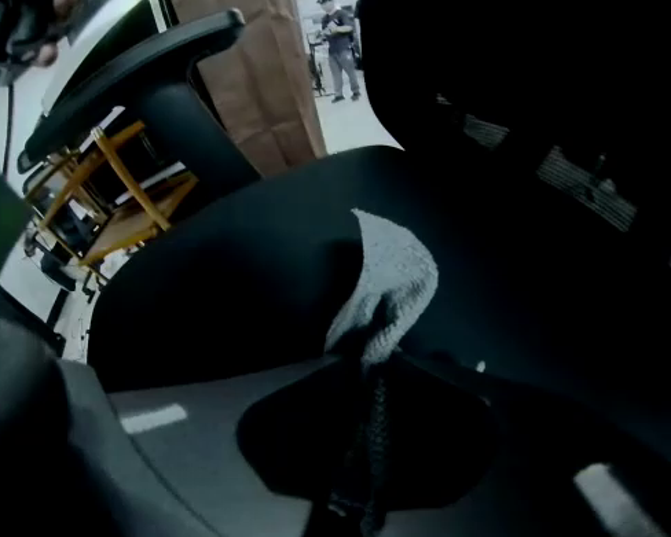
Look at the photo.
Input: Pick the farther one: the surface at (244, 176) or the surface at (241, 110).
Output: The surface at (241, 110).
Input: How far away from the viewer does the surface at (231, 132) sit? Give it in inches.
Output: Roughly 21.4 inches.
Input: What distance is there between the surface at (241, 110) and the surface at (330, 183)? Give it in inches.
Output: Roughly 21.7 inches.
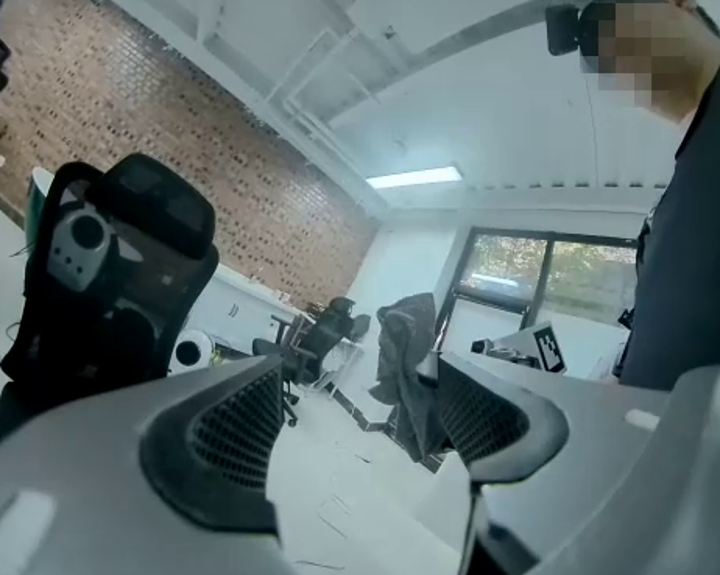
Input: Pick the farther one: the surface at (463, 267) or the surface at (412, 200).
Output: The surface at (412, 200).
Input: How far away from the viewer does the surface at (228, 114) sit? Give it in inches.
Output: Roughly 77.0 inches.
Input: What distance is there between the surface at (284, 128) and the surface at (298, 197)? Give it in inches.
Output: Roughly 33.7 inches.
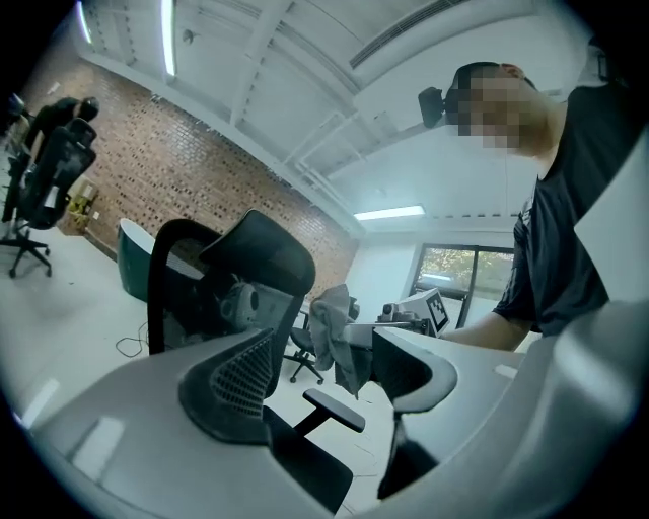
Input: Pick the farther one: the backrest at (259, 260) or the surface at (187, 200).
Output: The surface at (187, 200).
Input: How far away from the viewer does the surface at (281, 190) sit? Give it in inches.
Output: Roughly 95.7 inches.
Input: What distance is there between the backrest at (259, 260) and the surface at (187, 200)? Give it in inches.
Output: Roughly 91.0 inches.
